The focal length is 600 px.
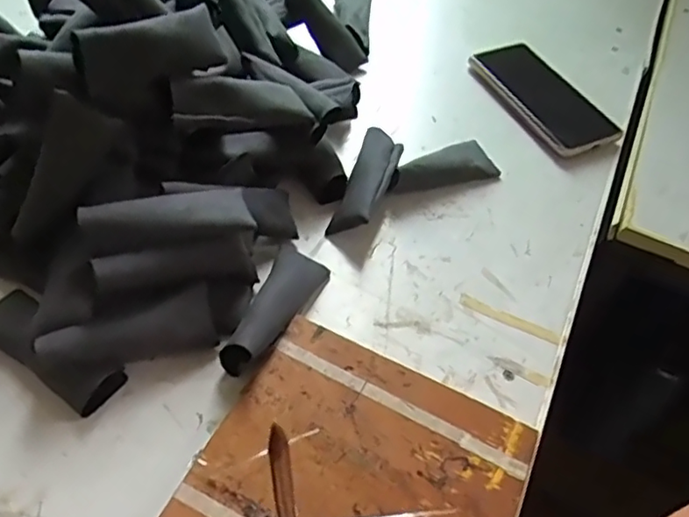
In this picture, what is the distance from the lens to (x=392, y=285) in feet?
1.478

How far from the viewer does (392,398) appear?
1.259ft

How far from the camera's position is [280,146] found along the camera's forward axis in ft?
1.578

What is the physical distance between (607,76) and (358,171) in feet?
1.231

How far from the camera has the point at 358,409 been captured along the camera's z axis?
0.377 metres

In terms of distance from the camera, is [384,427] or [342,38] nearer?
[384,427]

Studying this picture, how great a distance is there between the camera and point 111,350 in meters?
0.372

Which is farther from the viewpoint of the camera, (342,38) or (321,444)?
(342,38)

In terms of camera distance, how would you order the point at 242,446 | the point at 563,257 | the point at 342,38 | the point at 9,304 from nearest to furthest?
1. the point at 242,446
2. the point at 9,304
3. the point at 563,257
4. the point at 342,38

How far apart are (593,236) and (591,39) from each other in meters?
0.312

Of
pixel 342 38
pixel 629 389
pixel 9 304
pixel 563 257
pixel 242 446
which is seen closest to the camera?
pixel 242 446

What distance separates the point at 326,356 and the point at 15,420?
0.195 meters

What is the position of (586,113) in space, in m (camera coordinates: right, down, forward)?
(0.241, -0.144, 0.596)

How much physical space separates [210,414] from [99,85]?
0.218 m

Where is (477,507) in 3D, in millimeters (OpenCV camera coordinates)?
(77, 144, 346)

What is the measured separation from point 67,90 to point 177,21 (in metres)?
0.086

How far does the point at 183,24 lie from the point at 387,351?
263 millimetres

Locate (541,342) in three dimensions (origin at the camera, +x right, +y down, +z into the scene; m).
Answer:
(0.142, 0.060, 0.433)

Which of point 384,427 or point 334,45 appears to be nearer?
point 384,427

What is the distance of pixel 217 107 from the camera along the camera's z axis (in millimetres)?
431

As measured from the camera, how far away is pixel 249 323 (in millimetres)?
393

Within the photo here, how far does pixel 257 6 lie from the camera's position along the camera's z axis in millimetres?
544

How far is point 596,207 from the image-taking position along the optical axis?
20.41 inches
